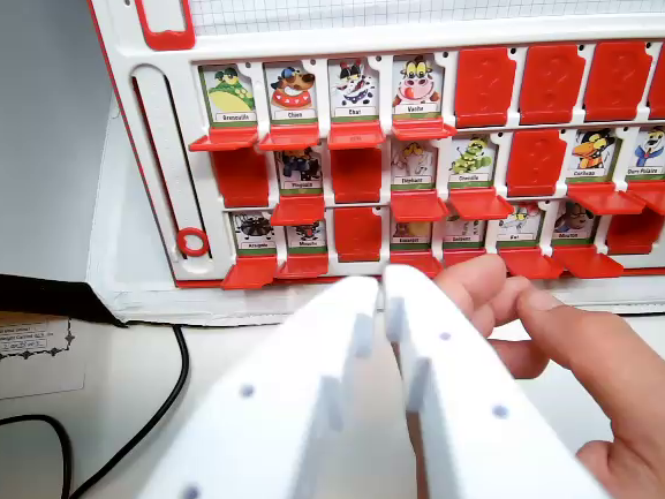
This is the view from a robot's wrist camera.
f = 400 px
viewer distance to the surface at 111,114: 30.6cm
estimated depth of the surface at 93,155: 28.7cm
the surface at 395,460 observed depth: 24.5cm
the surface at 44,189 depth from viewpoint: 23.7cm
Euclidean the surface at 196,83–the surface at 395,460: 24.0cm
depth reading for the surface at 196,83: 19.6cm
